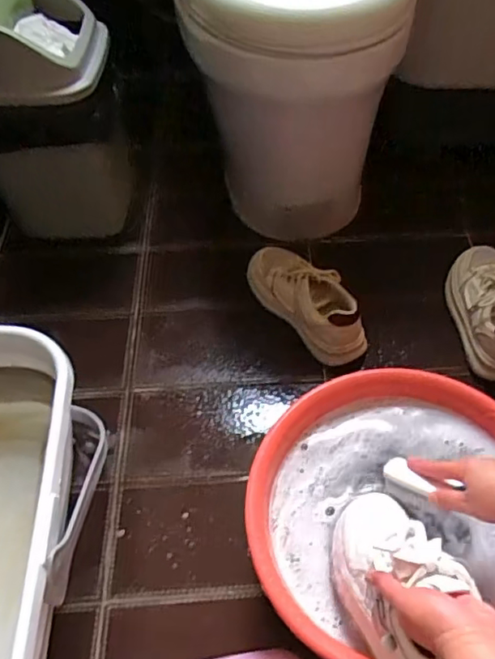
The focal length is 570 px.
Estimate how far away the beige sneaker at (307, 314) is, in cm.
90.1
